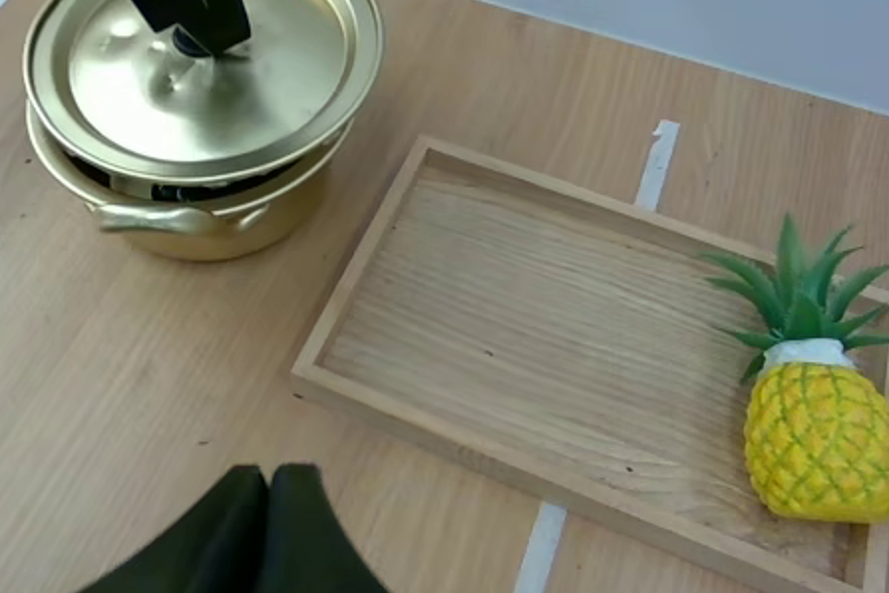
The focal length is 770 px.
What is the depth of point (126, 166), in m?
0.341
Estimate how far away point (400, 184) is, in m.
0.412
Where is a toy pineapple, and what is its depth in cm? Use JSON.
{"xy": [824, 442], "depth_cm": 29.7}
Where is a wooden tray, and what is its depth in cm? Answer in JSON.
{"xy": [516, 321], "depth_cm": 38.7}
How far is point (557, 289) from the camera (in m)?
0.396
